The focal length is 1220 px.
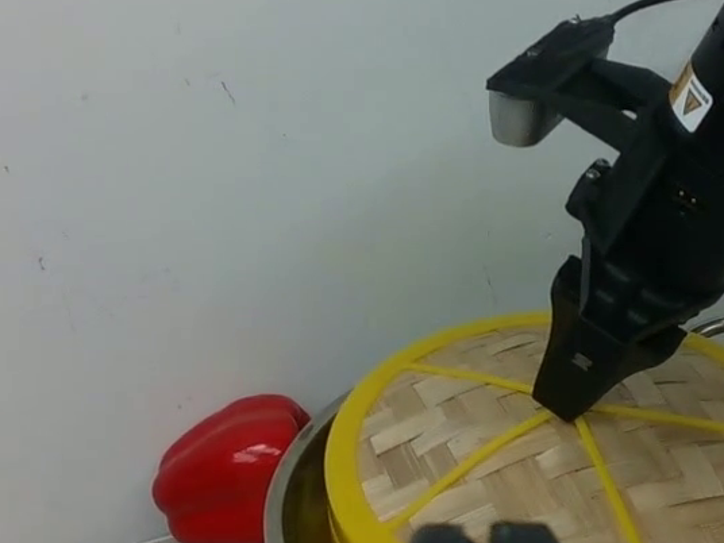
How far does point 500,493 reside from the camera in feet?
1.582

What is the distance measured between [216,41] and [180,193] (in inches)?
2.85

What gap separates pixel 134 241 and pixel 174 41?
9.5cm

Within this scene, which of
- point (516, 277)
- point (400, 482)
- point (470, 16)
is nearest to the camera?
point (400, 482)

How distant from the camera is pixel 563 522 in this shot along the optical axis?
0.468 m

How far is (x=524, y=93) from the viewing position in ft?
1.455

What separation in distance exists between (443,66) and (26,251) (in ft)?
0.684

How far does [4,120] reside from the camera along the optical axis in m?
0.526

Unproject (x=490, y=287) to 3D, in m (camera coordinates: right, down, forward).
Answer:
(0.069, 0.008, 0.648)

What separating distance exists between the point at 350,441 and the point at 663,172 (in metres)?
0.192

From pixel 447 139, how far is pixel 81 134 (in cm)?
17.3

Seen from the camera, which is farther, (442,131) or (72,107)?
(442,131)

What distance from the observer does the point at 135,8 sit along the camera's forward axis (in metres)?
0.523

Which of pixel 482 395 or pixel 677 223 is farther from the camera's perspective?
pixel 482 395

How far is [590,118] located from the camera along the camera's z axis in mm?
441

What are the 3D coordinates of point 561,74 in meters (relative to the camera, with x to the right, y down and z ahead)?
(0.073, -0.072, 0.445)

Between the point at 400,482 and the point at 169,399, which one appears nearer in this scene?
the point at 400,482

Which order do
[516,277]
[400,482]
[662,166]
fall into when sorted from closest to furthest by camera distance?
[662,166]
[400,482]
[516,277]

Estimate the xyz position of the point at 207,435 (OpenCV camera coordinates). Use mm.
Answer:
(-75, 80, 600)

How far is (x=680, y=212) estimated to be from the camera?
417 millimetres

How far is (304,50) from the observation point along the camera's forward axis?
55.5cm

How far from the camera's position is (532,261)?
2.129 feet

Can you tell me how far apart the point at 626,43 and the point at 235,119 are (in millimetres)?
207
